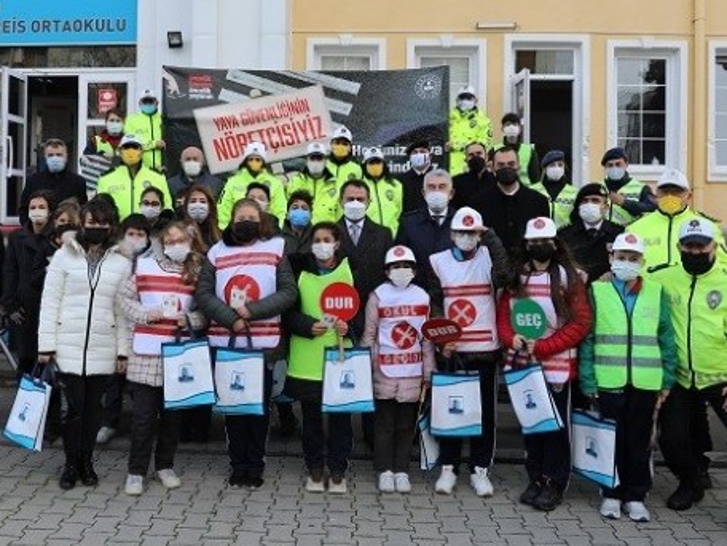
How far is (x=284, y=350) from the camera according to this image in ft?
22.1

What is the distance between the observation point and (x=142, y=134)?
11.1 metres

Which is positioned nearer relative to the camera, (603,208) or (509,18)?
(603,208)

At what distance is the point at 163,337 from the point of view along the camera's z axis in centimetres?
641

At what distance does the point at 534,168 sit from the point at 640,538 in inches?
215

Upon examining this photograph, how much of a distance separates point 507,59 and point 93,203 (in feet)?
28.6

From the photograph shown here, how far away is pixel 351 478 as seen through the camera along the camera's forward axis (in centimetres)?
687

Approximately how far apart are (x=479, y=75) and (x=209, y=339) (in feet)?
28.0

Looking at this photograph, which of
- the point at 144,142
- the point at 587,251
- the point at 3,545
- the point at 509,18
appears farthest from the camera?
the point at 509,18

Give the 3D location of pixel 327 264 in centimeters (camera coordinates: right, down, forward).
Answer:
(-26, -6, 662)

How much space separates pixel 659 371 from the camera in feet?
19.7

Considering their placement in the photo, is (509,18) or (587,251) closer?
(587,251)

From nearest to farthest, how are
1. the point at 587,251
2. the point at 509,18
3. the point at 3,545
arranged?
the point at 3,545, the point at 587,251, the point at 509,18

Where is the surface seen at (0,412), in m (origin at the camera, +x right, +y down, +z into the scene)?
(-3.43, 1.32, 8.46)

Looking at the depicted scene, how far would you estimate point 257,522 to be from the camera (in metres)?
5.75

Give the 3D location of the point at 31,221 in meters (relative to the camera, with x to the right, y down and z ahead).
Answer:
(-2.78, -0.43, 7.51)

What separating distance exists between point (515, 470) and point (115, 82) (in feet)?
34.9

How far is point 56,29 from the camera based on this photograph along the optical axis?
1506 centimetres

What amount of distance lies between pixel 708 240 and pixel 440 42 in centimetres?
852

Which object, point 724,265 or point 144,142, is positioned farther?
point 144,142

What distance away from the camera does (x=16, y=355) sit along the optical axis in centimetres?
797

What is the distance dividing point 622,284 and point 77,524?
386 centimetres

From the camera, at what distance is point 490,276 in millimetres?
6607
